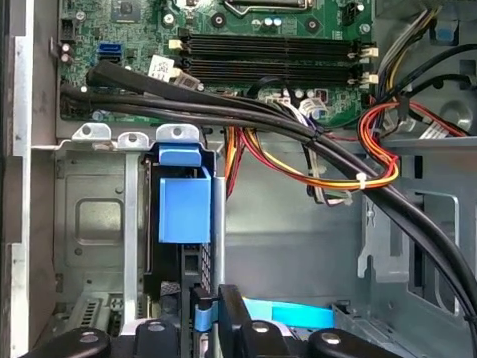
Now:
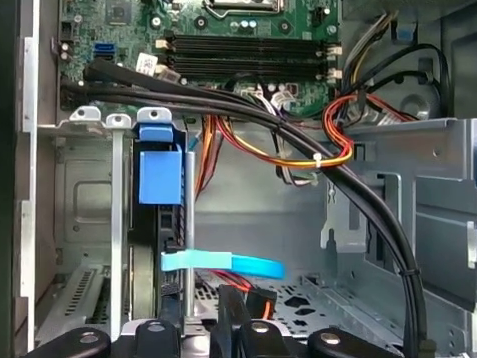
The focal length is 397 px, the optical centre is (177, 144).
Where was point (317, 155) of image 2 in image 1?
[361, 175]
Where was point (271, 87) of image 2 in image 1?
[298, 93]
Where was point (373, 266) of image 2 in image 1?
[417, 298]
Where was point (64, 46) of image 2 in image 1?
[65, 47]
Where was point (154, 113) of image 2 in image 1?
[177, 131]
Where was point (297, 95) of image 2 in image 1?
[327, 102]
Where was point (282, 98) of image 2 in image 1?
[311, 106]
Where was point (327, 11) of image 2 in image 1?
[361, 7]
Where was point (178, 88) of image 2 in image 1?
[198, 96]
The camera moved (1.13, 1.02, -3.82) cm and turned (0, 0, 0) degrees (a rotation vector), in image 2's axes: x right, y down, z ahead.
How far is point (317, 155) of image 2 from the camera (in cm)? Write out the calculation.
In image 1: (361, 175)
Lens distortion: small
With the camera's turn undone = (361, 175) rotated by (0, 0, 0) degrees = (361, 175)
Shift in x = 361 - 317 = 44 px
Pixels from centre = 361 - 177 = 184 px
Depth = (focal length * move right - pixels from centre * move ahead) / shift = (397 * 1.13 - 184 * (-3.82)) / 44 = (448.61 - (-702.88)) / 44 = 1151.49 / 44 = 26.2 cm
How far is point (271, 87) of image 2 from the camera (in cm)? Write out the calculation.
In image 1: (298, 93)
Lens distortion: small
With the camera's turn undone = (298, 93) rotated by (0, 0, 0) degrees = (298, 93)
Shift in x = 298 - 271 = 27 px
Pixels from centre = 298 - 177 = 121 px
Depth = (focal length * move right - pixels from centre * move ahead) / shift = (397 * 1.13 - 121 * (-3.82)) / 27 = (448.61 - (-462.22)) / 27 = 910.83 / 27 = 33.7 cm
